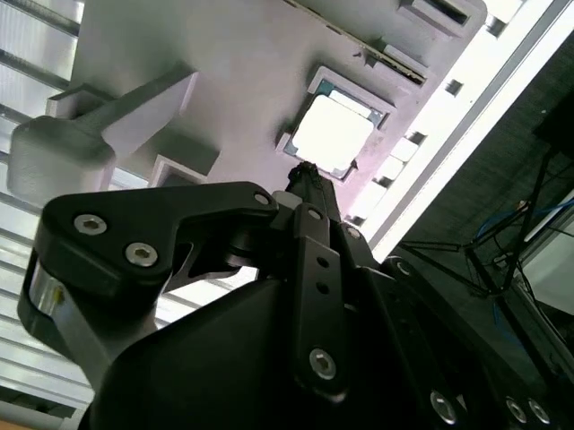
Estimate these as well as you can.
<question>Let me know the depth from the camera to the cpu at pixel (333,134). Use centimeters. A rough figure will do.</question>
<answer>It's 23 cm away.</answer>
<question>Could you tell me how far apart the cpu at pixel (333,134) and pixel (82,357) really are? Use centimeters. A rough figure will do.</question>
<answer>~19 cm</answer>
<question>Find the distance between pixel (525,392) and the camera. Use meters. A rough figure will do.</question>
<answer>Pixel (525,392) sits about 0.09 m away.</answer>
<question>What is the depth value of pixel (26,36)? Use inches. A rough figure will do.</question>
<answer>Roughly 9 in.</answer>
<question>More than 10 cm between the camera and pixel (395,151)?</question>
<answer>yes</answer>
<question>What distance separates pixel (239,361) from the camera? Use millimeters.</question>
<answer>Approximately 66 mm.</answer>
